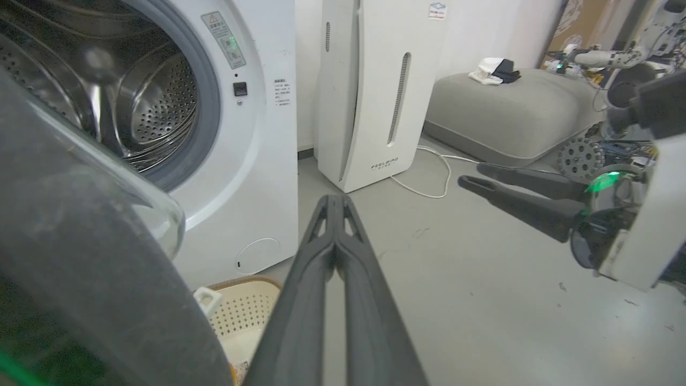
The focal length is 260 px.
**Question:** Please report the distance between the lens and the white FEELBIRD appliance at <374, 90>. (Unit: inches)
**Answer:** 31.3 inches

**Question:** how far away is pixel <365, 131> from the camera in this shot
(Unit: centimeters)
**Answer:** 86.9 centimeters

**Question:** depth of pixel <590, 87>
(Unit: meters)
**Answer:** 1.186 meters

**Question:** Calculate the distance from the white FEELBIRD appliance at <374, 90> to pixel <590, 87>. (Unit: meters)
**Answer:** 1.189 meters

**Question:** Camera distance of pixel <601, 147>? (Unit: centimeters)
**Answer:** 110.9 centimeters

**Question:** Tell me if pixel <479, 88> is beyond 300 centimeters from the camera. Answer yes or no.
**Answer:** no

